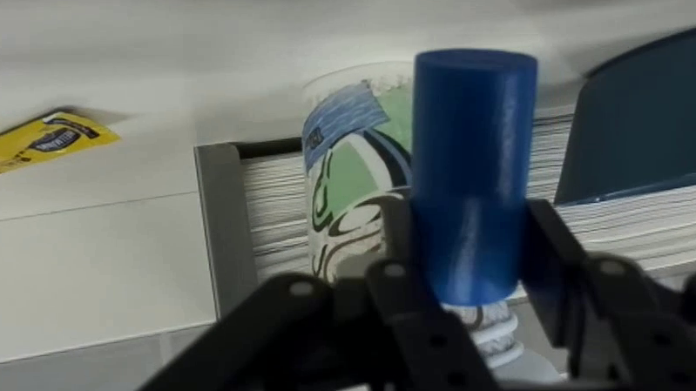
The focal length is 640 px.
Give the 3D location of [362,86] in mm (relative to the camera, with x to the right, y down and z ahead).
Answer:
(6, -44, 256)

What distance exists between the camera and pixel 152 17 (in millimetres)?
180

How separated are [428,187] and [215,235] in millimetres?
209

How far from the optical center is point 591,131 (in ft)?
1.009

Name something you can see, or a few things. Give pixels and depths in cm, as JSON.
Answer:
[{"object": "yellow packet", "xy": [18, 150], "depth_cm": 26.5}]

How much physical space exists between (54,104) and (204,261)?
26.2 cm

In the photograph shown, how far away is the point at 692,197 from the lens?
0.447 m

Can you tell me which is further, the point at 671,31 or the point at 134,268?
the point at 134,268

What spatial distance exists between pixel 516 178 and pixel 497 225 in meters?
0.012

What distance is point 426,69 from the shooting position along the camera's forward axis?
0.153 meters

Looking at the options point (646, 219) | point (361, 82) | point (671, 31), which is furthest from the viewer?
point (646, 219)

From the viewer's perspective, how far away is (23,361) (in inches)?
18.12

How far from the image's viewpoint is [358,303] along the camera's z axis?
0.412ft

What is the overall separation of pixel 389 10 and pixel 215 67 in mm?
68

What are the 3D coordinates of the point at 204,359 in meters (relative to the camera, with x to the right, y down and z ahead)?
(-0.022, 0.025, 0.102)

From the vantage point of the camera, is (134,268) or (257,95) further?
(134,268)

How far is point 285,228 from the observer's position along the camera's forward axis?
35.6 cm

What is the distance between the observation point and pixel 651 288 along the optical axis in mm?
124
